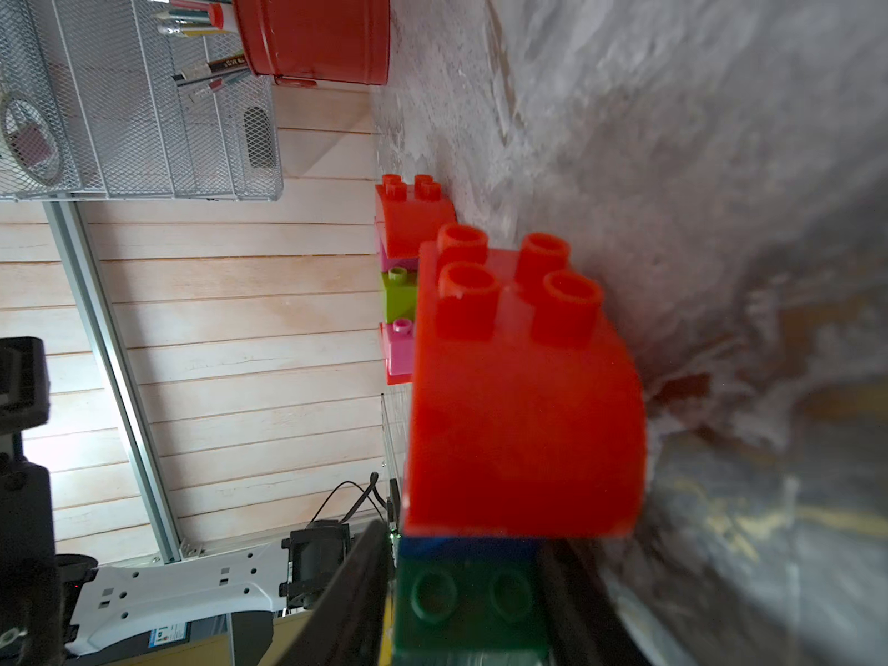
Question: Estimate the distance from the fingertips to the dark green brick. Report lengths in centimetres.
Answer: 2.4 cm

